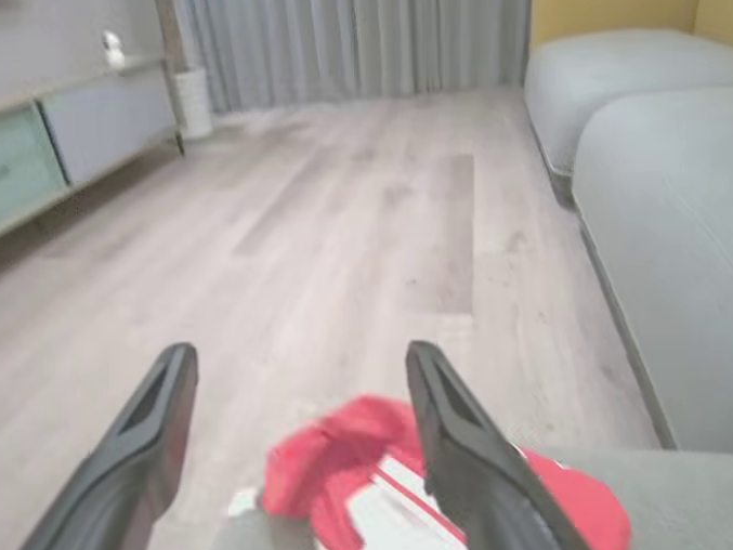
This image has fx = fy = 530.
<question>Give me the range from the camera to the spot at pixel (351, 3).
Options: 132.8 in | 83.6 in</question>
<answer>132.8 in</answer>
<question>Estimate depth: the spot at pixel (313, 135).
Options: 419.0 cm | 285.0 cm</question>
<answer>285.0 cm</answer>
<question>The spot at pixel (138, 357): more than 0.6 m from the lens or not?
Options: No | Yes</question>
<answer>Yes</answer>
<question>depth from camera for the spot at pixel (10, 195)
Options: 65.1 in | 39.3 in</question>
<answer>65.1 in</answer>
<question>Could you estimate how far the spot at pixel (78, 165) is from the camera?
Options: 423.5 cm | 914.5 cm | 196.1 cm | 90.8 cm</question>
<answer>196.1 cm</answer>
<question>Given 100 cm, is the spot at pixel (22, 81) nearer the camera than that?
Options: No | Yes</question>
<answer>No</answer>
